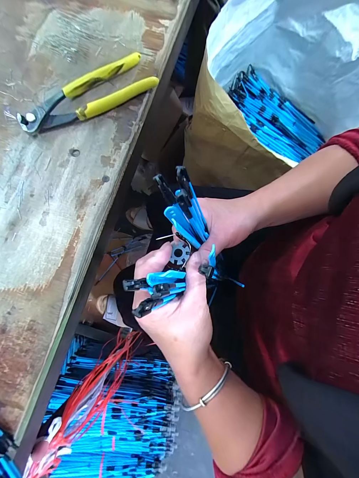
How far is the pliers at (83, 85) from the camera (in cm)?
26.0
